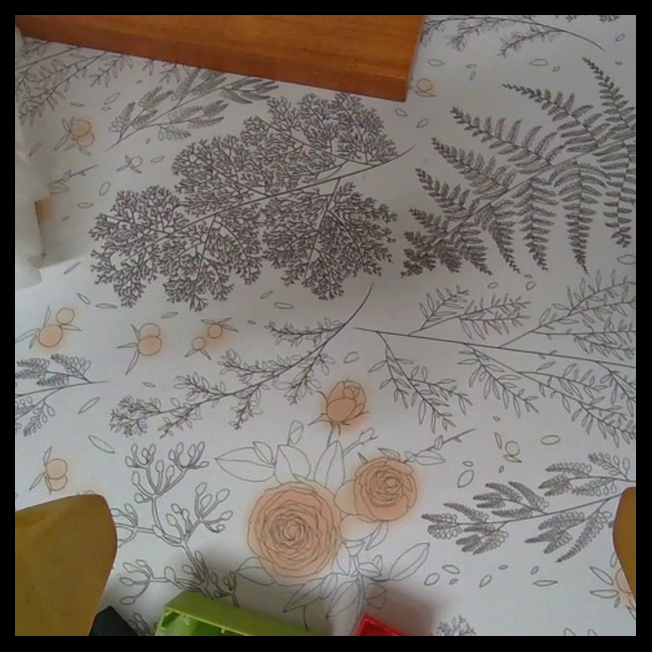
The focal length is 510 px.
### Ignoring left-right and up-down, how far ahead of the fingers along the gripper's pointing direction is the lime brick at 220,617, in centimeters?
5.5

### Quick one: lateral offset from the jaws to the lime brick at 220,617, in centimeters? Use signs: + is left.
5.3

